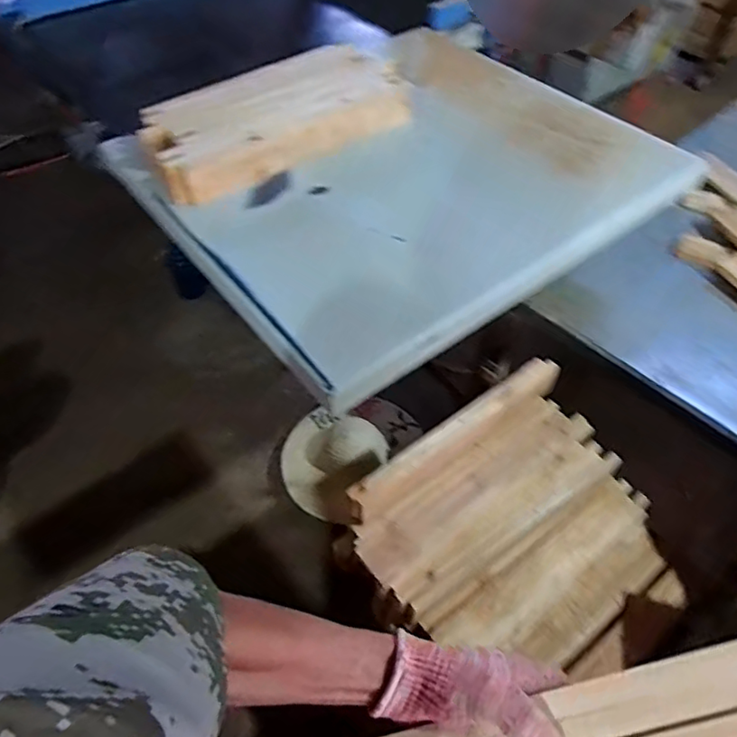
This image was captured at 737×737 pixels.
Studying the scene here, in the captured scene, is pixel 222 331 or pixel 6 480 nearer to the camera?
pixel 6 480

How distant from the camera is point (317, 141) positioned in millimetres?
1116

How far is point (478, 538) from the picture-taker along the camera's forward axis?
38.44 inches

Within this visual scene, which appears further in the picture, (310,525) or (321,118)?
(310,525)

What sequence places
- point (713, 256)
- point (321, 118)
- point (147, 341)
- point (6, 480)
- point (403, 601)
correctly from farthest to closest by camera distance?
point (147, 341)
point (6, 480)
point (713, 256)
point (321, 118)
point (403, 601)

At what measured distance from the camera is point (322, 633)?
440 mm

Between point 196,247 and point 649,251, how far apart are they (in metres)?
1.065

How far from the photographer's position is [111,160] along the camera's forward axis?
115.2 cm

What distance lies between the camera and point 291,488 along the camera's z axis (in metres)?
1.608

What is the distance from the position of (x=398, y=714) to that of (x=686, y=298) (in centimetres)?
120.1

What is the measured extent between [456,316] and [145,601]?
625 millimetres

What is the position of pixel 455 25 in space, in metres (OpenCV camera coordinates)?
(0.241, -0.948, 1.570)

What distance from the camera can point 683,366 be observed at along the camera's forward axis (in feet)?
3.827

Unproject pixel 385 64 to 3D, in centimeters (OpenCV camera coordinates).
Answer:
(3.7, -66.6, 124.5)

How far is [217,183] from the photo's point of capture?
1.033 m

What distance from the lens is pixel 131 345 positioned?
1.908m

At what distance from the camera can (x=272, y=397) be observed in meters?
1.824

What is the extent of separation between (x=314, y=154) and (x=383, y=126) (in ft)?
0.524

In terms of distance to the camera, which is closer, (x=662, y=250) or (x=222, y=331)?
(x=662, y=250)

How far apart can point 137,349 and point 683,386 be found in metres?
1.600

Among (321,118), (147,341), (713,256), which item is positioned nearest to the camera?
(321,118)

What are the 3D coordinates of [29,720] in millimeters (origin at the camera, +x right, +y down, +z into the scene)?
(-122, 126, 204)

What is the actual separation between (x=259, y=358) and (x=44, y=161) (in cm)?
146.4
